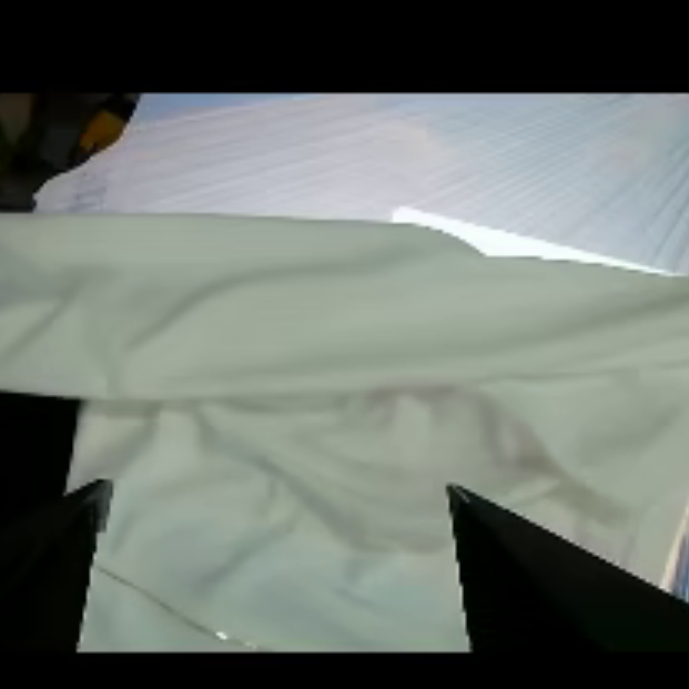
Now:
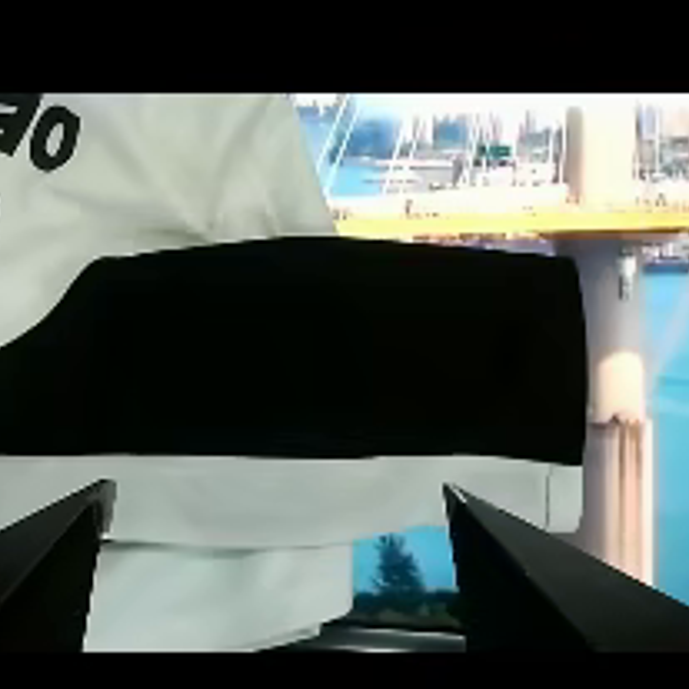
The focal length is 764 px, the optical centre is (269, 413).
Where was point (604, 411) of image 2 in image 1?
out of view
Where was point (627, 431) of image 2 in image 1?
out of view
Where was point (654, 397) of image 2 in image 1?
out of view
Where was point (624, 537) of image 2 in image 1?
out of view
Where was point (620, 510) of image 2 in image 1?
out of view
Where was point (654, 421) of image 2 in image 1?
out of view
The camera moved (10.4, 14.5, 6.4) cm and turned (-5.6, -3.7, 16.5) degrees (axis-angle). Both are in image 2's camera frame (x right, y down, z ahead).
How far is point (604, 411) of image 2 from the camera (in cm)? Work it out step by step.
Same point in image 1: out of view, so can't triangulate
Depth ≈ 44.2 cm
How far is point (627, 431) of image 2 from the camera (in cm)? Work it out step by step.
Same point in image 1: out of view, so can't triangulate
Depth ≈ 43.7 cm
